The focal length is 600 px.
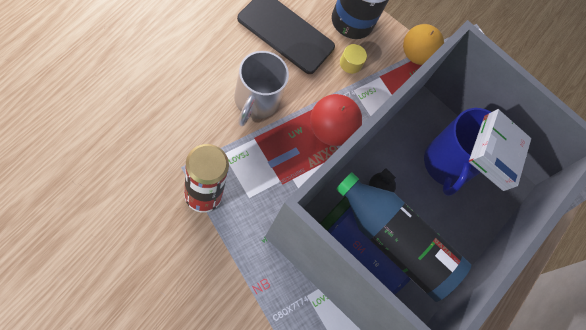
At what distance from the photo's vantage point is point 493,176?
0.797 metres

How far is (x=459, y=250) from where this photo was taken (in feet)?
2.951

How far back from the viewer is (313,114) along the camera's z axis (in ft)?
2.906

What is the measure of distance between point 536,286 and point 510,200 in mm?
480

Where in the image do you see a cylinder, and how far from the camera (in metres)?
(353, 58), 0.953 metres

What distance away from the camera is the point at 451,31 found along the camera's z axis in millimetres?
2094

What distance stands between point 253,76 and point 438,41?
0.299m

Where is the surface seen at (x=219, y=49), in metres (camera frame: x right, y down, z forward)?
(-0.116, -0.181, 0.949)

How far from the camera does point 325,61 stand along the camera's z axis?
97.6 cm

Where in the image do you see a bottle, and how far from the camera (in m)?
[405,238], 0.729 m

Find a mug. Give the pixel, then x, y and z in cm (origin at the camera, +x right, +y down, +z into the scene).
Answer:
(261, 80), at (-4.9, -13.2, 93.9)

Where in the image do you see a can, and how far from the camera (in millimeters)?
(205, 177), 731 millimeters

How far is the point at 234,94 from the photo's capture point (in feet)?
3.012

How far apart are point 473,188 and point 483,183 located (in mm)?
20

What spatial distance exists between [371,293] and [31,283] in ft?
1.432

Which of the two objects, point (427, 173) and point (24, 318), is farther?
point (427, 173)

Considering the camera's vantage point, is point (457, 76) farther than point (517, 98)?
Yes

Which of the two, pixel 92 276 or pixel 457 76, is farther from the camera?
pixel 457 76

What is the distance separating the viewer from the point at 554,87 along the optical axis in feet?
6.851

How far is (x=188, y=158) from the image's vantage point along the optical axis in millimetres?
737

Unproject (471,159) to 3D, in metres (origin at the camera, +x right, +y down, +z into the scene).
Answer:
(0.234, -0.007, 0.794)
